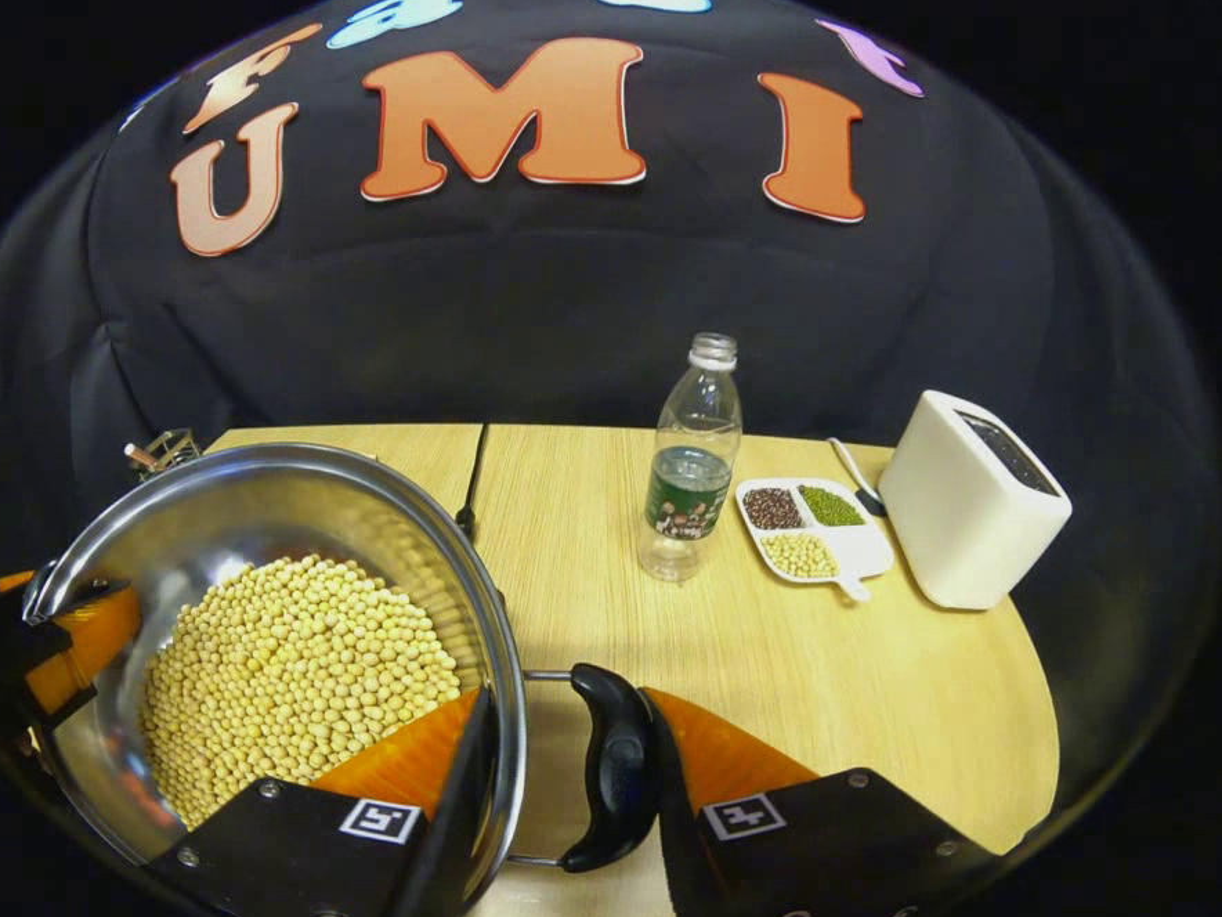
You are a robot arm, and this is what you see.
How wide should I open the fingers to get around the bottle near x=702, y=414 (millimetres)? 54
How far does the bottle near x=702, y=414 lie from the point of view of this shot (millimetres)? 267
